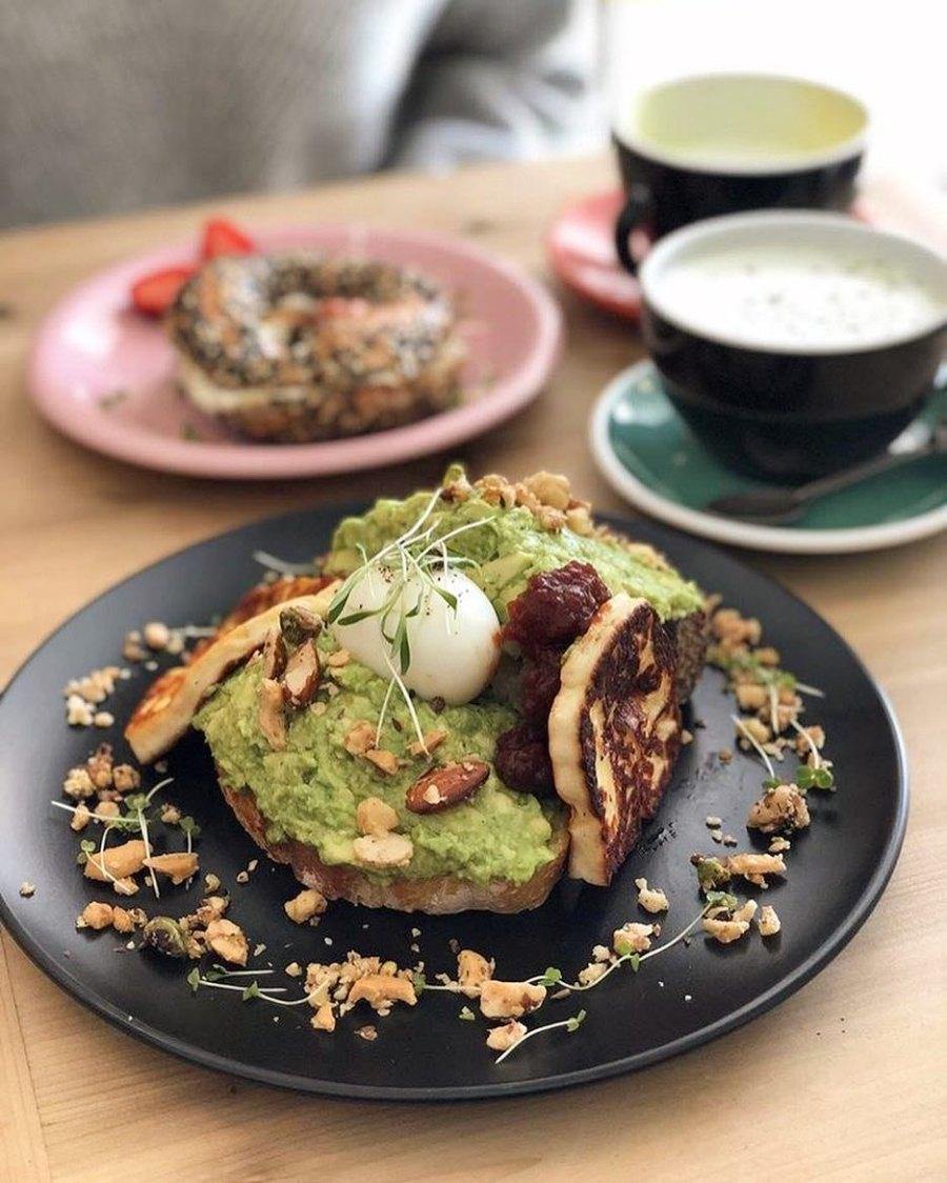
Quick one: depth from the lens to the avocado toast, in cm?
about 58.1cm
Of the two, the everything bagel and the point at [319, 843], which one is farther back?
the everything bagel
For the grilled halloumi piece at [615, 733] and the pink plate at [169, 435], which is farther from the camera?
the pink plate
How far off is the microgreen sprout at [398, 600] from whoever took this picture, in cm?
about 58.6cm
